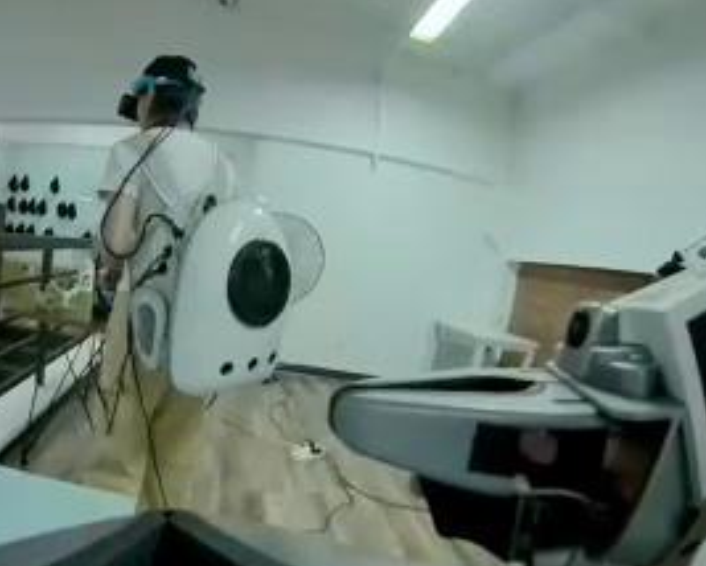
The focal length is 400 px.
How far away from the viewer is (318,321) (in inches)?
148.15

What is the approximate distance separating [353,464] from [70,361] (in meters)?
1.880

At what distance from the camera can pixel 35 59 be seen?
2.680 metres

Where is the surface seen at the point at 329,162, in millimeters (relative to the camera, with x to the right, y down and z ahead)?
(-172, -1077, 3682)

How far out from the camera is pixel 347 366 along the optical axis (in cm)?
387.5

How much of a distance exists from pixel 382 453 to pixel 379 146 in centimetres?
385.2

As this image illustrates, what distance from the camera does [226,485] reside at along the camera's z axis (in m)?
1.662

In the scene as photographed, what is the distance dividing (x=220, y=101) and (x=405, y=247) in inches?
83.39

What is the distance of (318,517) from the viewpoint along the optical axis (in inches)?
64.54

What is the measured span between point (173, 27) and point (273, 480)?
147.44 inches

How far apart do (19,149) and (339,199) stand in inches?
179.10

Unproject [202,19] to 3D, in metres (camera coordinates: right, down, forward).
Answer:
(-1.134, -2.450, 3.177)

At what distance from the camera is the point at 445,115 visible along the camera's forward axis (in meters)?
3.972

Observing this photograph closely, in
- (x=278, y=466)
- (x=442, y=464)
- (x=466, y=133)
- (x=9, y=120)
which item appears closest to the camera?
(x=442, y=464)

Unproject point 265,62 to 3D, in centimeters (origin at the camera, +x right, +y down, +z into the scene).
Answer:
(-63.4, -199.9, 340.1)

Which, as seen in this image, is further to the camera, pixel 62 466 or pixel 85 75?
pixel 85 75

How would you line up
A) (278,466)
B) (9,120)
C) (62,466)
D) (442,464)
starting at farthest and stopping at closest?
(9,120) > (278,466) > (62,466) > (442,464)

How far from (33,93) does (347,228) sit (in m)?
3.244

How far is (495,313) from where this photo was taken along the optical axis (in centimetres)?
426.5

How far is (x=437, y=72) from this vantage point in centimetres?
392.0

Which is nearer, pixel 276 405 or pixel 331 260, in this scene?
pixel 276 405

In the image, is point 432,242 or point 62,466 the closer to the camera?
point 62,466

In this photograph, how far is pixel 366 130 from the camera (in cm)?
373.7
